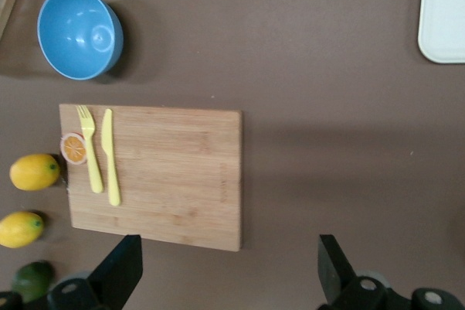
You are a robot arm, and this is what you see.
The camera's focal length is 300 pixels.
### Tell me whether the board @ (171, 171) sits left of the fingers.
yes

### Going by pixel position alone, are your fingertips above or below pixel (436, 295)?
above

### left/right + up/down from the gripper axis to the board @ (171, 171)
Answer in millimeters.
left: 122 mm, then down: 40 mm

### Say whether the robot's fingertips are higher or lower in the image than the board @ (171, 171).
lower

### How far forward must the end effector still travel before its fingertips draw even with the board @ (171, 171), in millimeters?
approximately 336 mm

